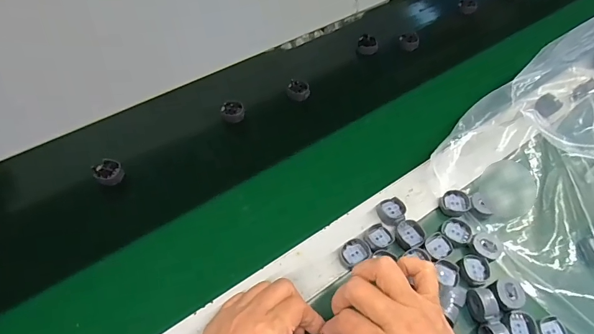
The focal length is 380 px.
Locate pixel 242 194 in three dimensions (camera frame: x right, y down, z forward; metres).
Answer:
(-0.059, 0.030, 0.412)

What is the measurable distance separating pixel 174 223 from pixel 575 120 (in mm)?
496

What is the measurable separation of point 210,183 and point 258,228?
0.316m

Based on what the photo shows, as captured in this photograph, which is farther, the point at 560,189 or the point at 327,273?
the point at 560,189

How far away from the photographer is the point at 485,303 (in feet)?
1.101

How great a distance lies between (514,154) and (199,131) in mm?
496

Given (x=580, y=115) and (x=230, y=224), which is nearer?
(x=230, y=224)

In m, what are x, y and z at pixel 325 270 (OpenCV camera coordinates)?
(0.027, 0.099, 0.365)

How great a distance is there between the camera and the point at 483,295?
33.8 cm

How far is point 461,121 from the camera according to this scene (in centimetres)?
44.6

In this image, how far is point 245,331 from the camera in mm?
277

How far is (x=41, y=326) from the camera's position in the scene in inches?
14.94

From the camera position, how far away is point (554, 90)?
499 millimetres

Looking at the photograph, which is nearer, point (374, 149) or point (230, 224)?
point (230, 224)

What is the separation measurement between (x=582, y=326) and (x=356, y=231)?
217 millimetres

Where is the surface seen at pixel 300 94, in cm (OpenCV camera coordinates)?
(0.4, -9.3, 48.8)

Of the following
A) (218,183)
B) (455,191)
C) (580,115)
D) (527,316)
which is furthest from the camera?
(218,183)

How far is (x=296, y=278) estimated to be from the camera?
0.361 metres

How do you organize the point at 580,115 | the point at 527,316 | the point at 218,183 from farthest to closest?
the point at 218,183, the point at 580,115, the point at 527,316

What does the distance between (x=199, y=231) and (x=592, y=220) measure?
0.406 metres

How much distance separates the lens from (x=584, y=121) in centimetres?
48.3

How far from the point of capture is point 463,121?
0.445 metres

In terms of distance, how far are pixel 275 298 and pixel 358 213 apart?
136mm
